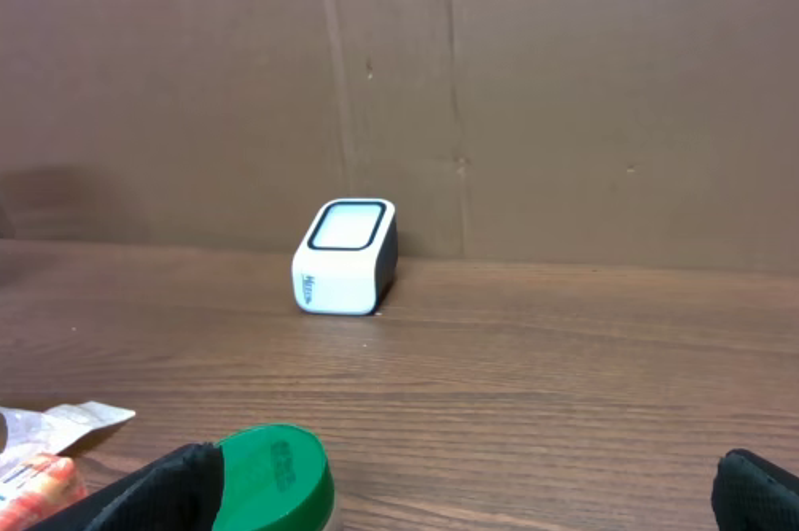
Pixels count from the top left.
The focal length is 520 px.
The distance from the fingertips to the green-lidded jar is 15.6 centimeters.
